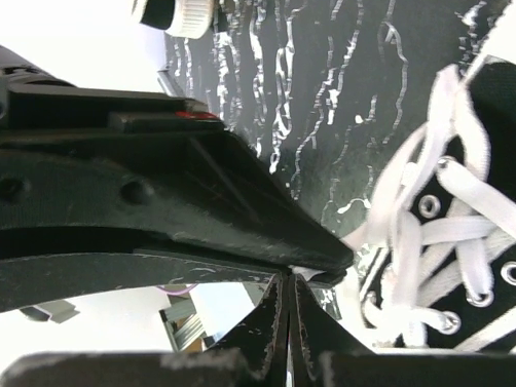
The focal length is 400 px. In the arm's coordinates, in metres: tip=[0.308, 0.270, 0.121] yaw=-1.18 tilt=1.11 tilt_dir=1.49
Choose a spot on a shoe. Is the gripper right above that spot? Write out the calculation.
Shoe: at (172, 4)
Spot straight below the gripper: (383, 249)
Error right in the picture: about -0.356 m
Error up in the picture: about 0.110 m
Picture right, in the arm's axes = (cos(yaw), sin(yaw)) = (cos(-1.18), sin(-1.18)) = (0.381, -0.925)
Picture up, in the arm's axes = (-sin(yaw), cos(yaw)) = (0.925, 0.381)
Move = error right * picture right + error up * picture up = -0.356 * (0.381, -0.925) + 0.110 * (0.925, 0.381) = (-0.034, 0.371) m
New position = tip + move = (0.308, 0.270) + (-0.034, 0.371) = (0.274, 0.641) m
Distance to move = sqrt((-0.034)^2 + 0.371^2) = 0.373 m
Lined up (within 0.02 m)? 0.373 >= 0.02, so no
